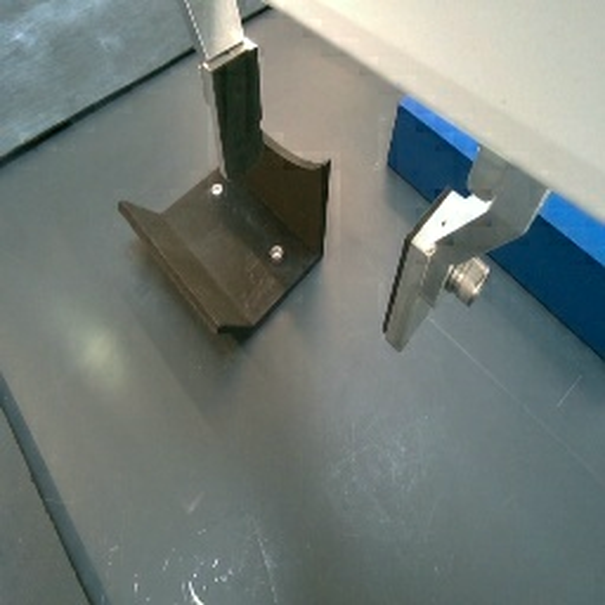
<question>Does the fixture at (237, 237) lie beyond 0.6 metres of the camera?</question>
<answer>No.</answer>
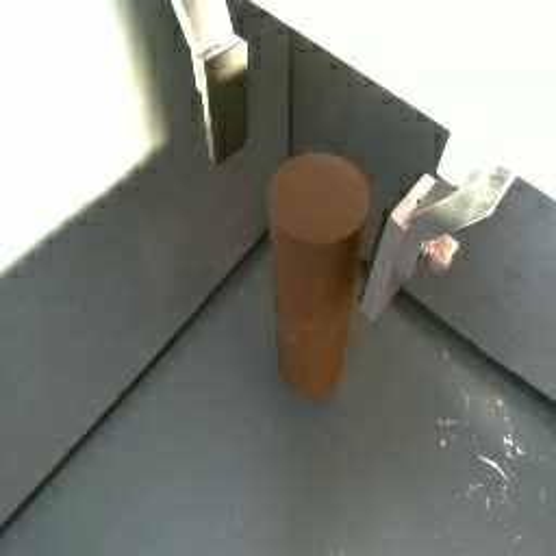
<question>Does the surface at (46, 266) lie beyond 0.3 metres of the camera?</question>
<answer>No.</answer>
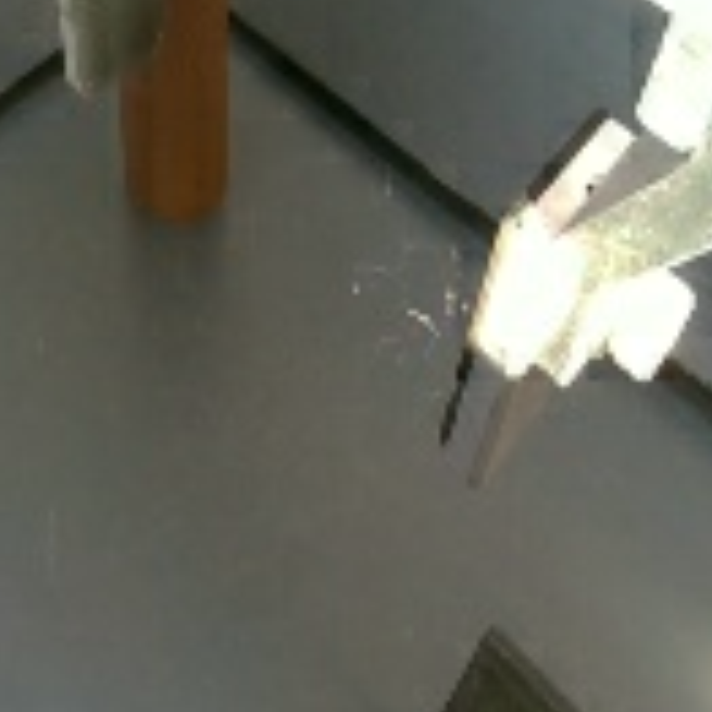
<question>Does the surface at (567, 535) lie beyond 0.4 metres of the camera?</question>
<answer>No.</answer>
